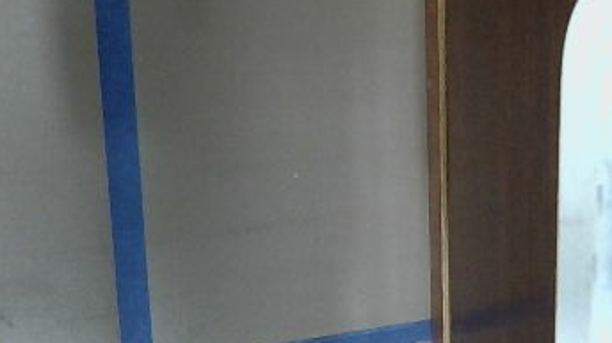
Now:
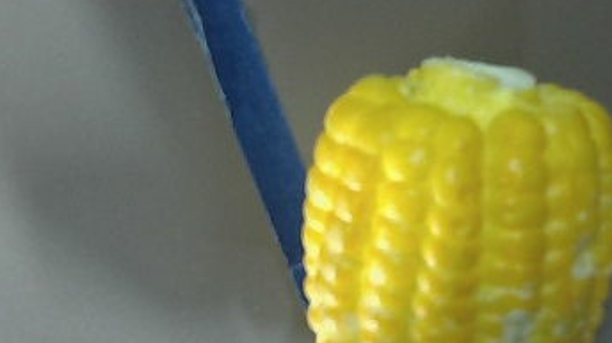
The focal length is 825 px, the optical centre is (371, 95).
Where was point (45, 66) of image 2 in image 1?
out of view
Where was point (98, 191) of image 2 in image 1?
out of view
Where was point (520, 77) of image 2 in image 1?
out of view
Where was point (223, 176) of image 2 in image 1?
out of view
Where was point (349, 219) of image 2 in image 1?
out of view
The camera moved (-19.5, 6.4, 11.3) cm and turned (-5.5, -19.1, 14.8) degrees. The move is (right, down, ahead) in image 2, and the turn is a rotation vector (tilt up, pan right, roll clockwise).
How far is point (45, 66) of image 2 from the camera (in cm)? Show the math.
Match in image 1: out of view, so can't triangulate
Depth by eye ≈ 16.0 cm
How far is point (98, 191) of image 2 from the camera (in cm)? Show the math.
Match in image 1: out of view, so can't triangulate
Depth by eye ≈ 16.7 cm
